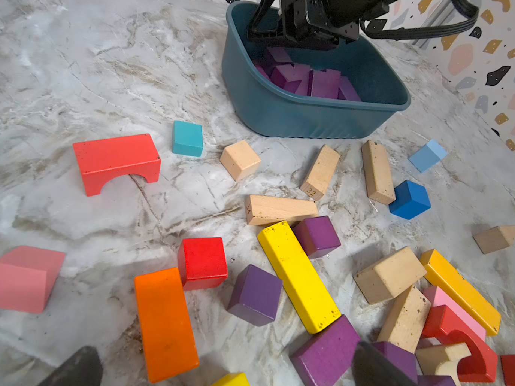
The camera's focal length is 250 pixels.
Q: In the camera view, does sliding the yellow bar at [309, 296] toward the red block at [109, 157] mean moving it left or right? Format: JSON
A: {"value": "left"}
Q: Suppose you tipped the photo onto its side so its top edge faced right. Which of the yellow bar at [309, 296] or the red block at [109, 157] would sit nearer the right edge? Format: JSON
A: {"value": "the red block"}
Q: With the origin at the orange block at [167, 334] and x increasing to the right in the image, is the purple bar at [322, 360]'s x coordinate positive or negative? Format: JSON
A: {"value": "positive"}
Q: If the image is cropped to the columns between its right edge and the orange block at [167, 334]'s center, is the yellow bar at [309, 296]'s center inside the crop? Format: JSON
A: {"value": "yes"}
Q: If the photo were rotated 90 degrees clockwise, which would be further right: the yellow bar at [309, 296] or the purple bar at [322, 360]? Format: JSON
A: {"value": "the yellow bar"}
